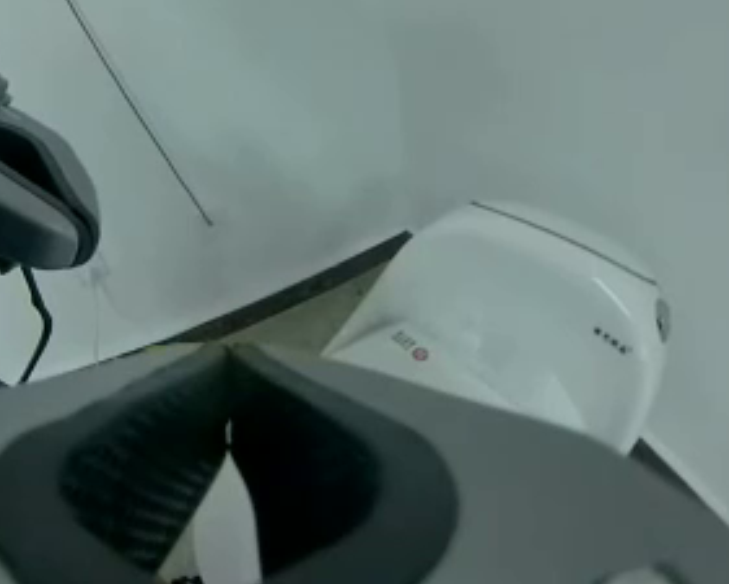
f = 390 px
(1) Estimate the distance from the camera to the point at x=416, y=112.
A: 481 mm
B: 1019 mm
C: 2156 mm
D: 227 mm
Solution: B
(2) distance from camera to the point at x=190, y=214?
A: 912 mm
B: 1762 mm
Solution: A
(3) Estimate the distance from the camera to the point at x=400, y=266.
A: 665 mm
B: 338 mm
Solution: A
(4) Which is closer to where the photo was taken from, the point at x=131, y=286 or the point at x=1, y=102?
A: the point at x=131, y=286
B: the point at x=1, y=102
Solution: B
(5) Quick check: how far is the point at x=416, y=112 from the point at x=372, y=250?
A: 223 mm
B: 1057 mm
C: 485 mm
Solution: C
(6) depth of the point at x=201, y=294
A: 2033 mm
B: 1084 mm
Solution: B
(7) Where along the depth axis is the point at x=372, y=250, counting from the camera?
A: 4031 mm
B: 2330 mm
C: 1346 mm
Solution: C
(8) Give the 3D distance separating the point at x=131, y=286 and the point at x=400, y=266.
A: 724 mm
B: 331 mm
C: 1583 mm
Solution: A
